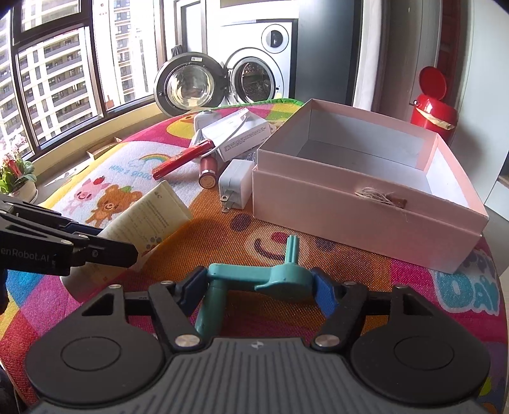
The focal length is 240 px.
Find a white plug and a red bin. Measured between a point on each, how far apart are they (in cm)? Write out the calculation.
White plug: pixel (235, 180), depth: about 20.8 cm
Red bin: pixel (432, 114), depth: about 81.2 cm
Gap in the image plane: about 93.8 cm
Depth gap = 81.2 - 20.8 = 60.4 cm
Straight-line distance = sqrt(gap in the image plane^2 + depth gap^2) = sqrt(93.8^2 + 60.4^2) = 111.6 cm
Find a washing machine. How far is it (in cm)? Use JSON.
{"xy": [251, 68], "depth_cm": 137.2}
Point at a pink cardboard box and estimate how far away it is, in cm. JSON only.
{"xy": [331, 151], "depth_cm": 32.1}
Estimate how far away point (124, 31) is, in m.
1.460
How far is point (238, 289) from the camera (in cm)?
13.1
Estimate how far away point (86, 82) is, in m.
1.421
